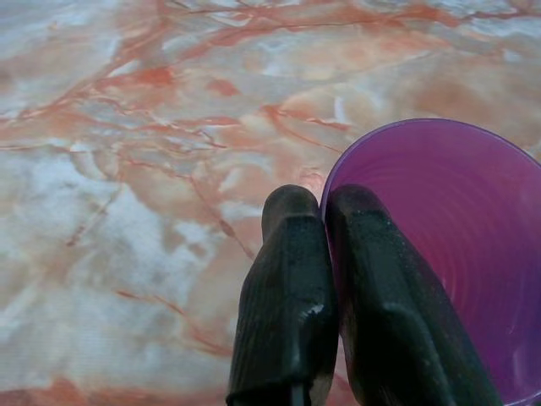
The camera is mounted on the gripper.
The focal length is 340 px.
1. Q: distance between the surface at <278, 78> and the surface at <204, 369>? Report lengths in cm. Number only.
22.6
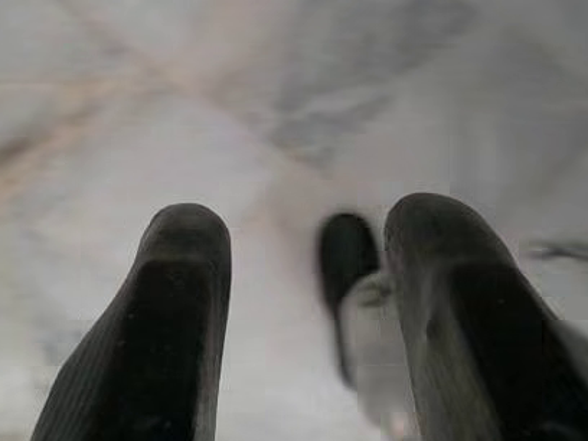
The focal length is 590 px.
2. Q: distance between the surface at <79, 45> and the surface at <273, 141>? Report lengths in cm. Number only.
24.6
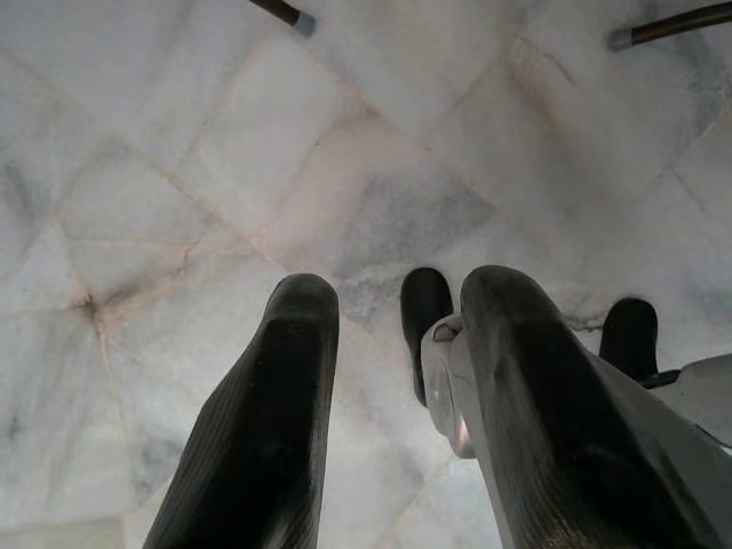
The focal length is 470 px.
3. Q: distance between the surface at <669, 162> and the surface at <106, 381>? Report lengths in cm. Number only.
86.6
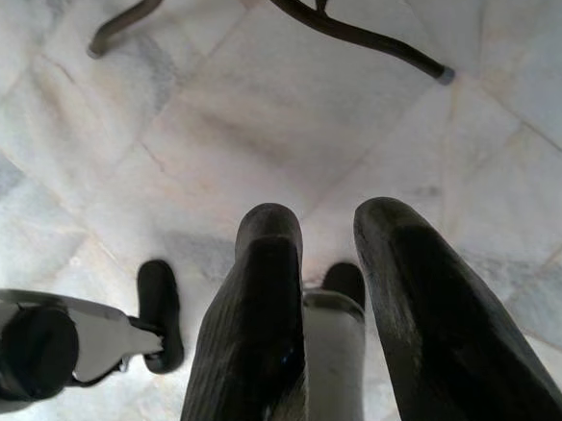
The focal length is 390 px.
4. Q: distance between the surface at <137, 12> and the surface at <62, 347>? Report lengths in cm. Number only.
47.2
